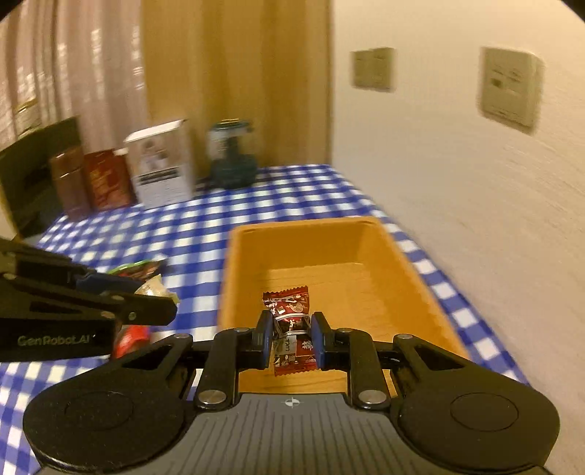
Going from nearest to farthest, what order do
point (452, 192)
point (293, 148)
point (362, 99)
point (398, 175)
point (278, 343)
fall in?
point (278, 343) < point (452, 192) < point (398, 175) < point (362, 99) < point (293, 148)

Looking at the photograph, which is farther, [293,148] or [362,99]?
[293,148]

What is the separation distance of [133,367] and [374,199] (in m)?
0.569

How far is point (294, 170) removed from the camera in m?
0.744

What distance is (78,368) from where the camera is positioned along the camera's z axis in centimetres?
24.7

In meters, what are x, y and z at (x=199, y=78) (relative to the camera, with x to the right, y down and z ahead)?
(-0.235, -0.447, 0.568)

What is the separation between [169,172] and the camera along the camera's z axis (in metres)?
0.564

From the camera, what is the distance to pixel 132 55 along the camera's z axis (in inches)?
39.82

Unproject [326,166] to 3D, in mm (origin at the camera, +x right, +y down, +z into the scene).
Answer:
(104, -251, 766)

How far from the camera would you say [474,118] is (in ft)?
0.840

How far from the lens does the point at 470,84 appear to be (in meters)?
0.240

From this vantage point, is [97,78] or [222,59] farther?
[97,78]

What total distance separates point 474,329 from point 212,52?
2.580 ft

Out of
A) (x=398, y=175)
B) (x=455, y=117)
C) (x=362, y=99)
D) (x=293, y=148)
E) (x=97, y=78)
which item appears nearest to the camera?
(x=455, y=117)

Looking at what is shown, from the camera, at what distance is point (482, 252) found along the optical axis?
291mm

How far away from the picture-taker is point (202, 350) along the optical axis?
84mm

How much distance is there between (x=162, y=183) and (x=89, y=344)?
57.7cm

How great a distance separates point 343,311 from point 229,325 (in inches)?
5.96

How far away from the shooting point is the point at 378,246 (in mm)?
361

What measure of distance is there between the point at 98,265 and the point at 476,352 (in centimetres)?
61.3

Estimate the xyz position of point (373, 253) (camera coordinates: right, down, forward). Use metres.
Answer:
(0.115, 0.001, 0.371)

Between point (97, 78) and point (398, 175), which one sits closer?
point (398, 175)

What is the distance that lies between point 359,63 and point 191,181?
18.93 inches
